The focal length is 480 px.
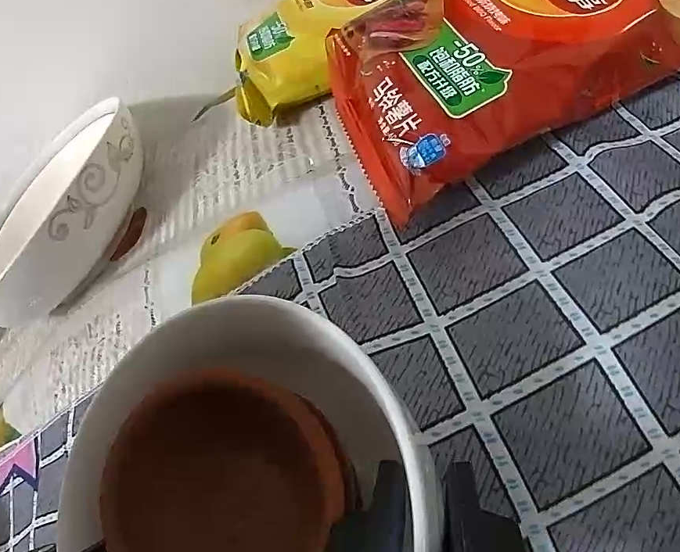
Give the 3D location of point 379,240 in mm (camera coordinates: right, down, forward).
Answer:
(17, -15, 204)

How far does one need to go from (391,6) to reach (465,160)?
0.087 meters

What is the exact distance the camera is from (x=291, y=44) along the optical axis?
272mm

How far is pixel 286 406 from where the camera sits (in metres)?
0.118

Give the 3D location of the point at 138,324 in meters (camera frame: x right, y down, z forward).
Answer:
(-0.113, 0.023, 0.252)

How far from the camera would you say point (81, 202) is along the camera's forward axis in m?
0.265

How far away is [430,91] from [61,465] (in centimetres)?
26.3

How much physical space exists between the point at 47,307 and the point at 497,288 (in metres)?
0.290

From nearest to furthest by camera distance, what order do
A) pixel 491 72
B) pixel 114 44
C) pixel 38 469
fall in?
pixel 491 72 < pixel 38 469 < pixel 114 44

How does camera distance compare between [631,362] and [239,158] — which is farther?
[239,158]

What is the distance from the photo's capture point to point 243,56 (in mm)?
282

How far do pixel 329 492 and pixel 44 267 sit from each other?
9.80 inches

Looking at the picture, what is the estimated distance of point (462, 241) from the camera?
18.5 centimetres

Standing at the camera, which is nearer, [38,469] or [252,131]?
[38,469]

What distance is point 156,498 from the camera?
0.395 feet

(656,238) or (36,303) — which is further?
(36,303)

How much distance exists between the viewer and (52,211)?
0.250 meters

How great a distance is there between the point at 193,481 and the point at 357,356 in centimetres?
6.6

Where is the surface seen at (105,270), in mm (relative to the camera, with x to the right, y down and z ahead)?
(-167, -10, 315)

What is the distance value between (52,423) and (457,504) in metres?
0.264

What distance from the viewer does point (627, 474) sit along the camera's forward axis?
0.105 metres

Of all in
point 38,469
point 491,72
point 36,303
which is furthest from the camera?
point 36,303

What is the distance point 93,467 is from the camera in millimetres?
135
